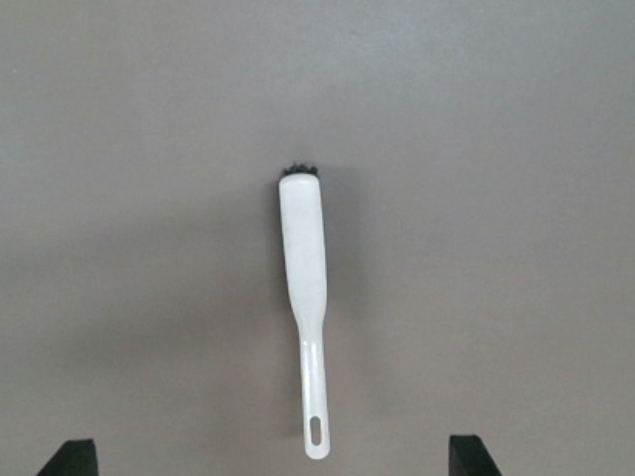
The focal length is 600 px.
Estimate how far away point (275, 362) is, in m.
0.653
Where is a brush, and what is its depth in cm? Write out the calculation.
Position in the image: (307, 307)
Endpoints: (297, 172), (322, 458)
Apparent span = sqrt((322 - 297)^2 + (458 - 172)^2) = 287 px
Physical span ≈ 28.4 cm
Distance from the camera = focal length * physical span / apparent span = 600 * 28.4 / 287 = 59.4 cm
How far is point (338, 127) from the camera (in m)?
0.597
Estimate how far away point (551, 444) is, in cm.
67.3
